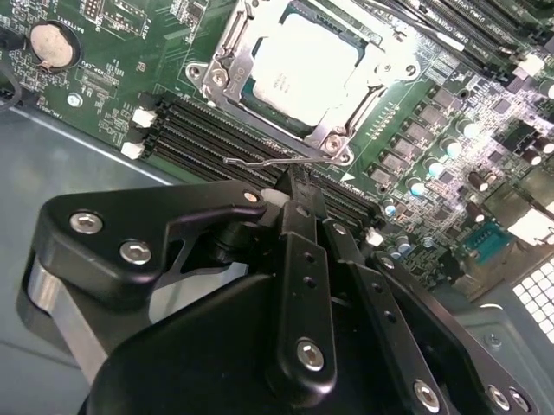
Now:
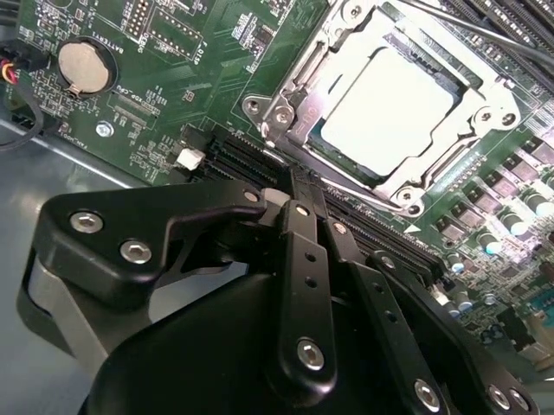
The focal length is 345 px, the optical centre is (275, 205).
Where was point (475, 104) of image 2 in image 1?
[377, 57]
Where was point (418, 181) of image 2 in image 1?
[343, 130]
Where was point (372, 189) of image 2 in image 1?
[303, 140]
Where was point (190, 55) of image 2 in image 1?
[138, 31]
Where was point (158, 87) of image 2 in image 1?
[116, 61]
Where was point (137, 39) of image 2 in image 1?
[94, 20]
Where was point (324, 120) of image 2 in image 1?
[253, 80]
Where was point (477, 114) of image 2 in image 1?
[380, 66]
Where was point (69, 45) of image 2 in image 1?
[38, 27]
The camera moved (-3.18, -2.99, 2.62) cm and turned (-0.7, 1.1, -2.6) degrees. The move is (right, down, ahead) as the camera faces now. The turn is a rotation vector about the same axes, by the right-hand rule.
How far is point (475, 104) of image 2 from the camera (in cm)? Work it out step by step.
Match in image 1: (377, 57)
Lens distortion: small
Corrected for the turn = (377, 57) rotated by (0.7, -1.1, 2.6) degrees = (377, 57)
Shift in x = 377 - 475 = -98 px
Pixels from centre = 377 - 275 = 102 px
Depth = (focal length * move right - pixels from centre * move ahead) / shift = (345 * (-3.18) - 102 * 2.62) / (-98) = (-1097.1 - 267.24) / (-98) = -1364.34 / (-98) = 13.9 cm
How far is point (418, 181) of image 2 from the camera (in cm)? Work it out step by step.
Match in image 1: (343, 130)
Lens distortion: small
Corrected for the turn = (343, 130) rotated by (0.7, -1.1, 2.6) degrees = (340, 129)
Shift in x = 340 - 418 = -78 px
Pixels from centre = 340 - 275 = 65 px
Depth = (focal length * move right - pixels from centre * move ahead) / shift = (345 * (-3.18) - 65 * 2.62) / (-78) = (-1097.1 - 170.3) / (-78) = -1267.4 / (-78) = 16.2 cm
